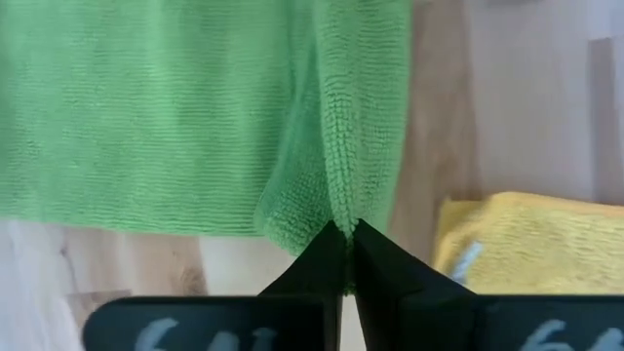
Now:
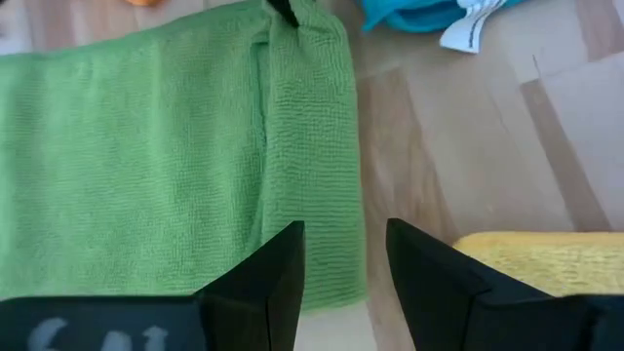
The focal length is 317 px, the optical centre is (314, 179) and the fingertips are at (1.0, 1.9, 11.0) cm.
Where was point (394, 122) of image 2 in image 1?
[443, 62]
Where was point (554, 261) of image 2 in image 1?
[568, 227]
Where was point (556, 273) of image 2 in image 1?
[566, 238]
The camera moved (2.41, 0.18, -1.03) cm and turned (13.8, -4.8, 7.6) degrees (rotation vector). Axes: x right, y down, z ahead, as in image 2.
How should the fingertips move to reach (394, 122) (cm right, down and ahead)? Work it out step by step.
Same point in image 1: (443, 62)
Lens distortion: small
With the camera's turn undone = (443, 62) rotated by (-13.8, 4.8, -7.6) degrees = (454, 123)
Shift in x = 454 - 394 = 60 px
Pixels from centre = 454 - 314 = 140 px
Depth = (focal length * move right - pixels from centre * move ahead) / shift = (317 * 2.41 - 140 * (-1.03)) / 60 = (763.97 - (-144.2)) / 60 = 908.17 / 60 = 15.1 cm
Right of the camera = (x - centre x) * depth / focal length = (394 - 314) * 15.1 / 317 = 3.8 cm
Down from the camera = (y - centre y) * depth / focal length = (122 - 179) * 15.1 / 317 = -2.7 cm
Offset = (right, down, depth) - fingertips = (3.8, -2.7, 15.1) - (1.0, 1.9, 11.0) = (2.8, -4.6, 4.1) cm
Is that point where the fingertips would close? no
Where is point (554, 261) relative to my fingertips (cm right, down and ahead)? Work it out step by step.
Same point in image 1: (568, 227)
Lens distortion: small
With the camera's turn undone = (568, 227) rotated by (-13.8, 4.8, -7.6) degrees = (642, 275)
Shift in x = 642 - 554 = 88 px
Pixels from centre = 642 - 314 = 328 px
Depth = (focal length * move right - pixels from centre * move ahead) / shift = (317 * 2.41 - 328 * (-1.03)) / 88 = (763.97 - (-337.84)) / 88 = 1101.81 / 88 = 12.5 cm
Right of the camera ≈ 9.6 cm
Down from the camera ≈ 3.3 cm
Offset = (right, down, depth) - fingertips = (9.6, 3.3, 12.5) - (1.0, 1.9, 11.0) = (8.6, 1.4, 1.5) cm
Is that point where the fingertips would close? no
